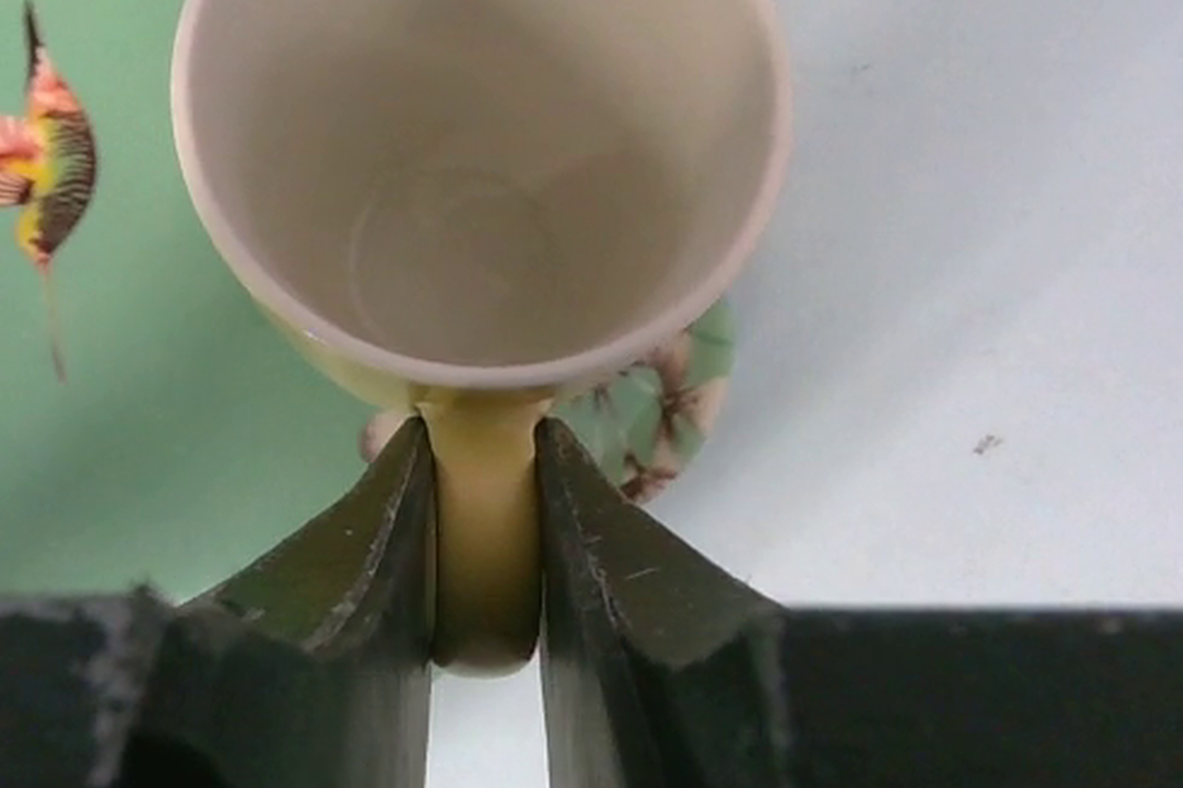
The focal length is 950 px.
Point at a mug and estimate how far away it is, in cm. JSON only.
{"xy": [485, 100], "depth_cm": 16.8}
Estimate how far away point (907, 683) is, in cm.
3.3
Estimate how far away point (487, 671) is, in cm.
12.5
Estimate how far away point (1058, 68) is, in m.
0.250
